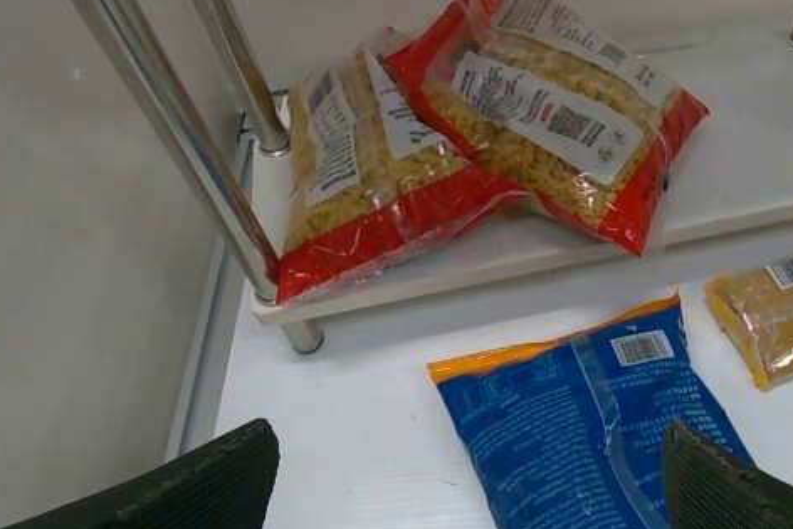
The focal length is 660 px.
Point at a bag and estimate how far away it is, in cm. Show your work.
Location: (536, 96)
Edge pixels: (433, 24), (662, 183)
Apparent span = √((662 − 433)² + (183 − 24)²) = 279 px
Physical span ≈ 18.6 cm
Depth = focal length × physical span / apparent span = 660 × 18.6 / 279 = 44.0 cm
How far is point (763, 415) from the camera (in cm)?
45.3
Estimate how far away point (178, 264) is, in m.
0.579
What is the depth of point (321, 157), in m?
0.458
